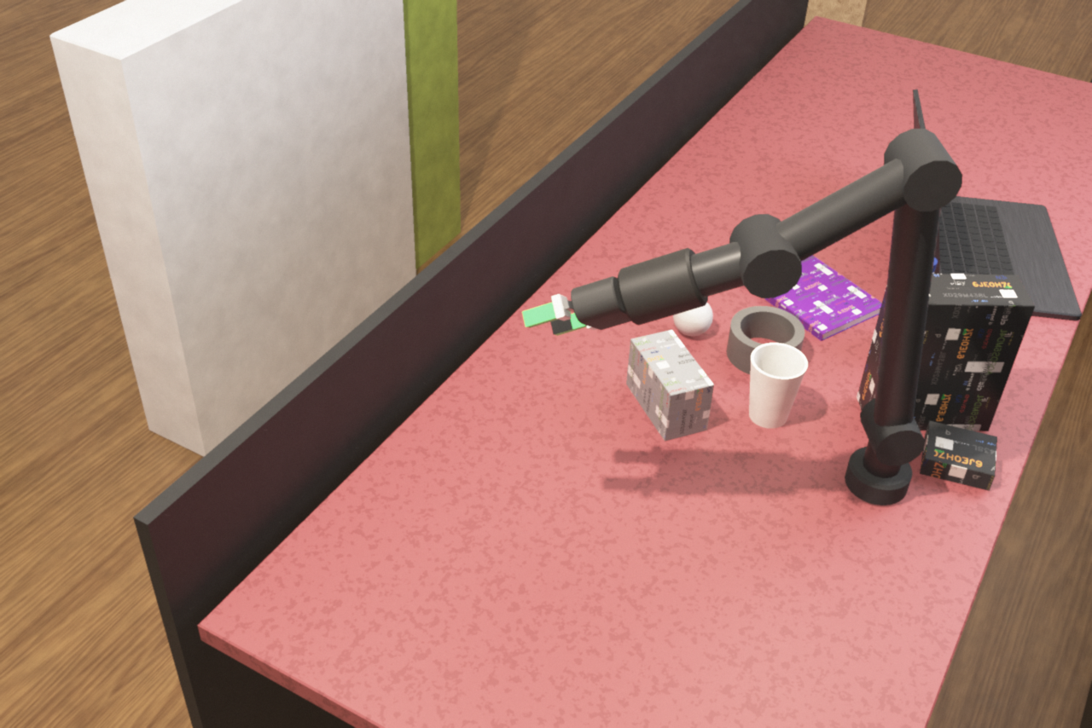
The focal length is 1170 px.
For the book near 827,301 versus the cup near 774,390, the deeper object is the book.
Looking at the spot at 376,135 and the spot at 965,472, the one further back is the spot at 376,135.
Looking through the camera, the ball near 694,320 is about 1.7 m away.
From the viewpoint of this photo, the spot at 984,109 is 2.3 m away.
The camera depth at the spot at 728,22 is 2.2 m.
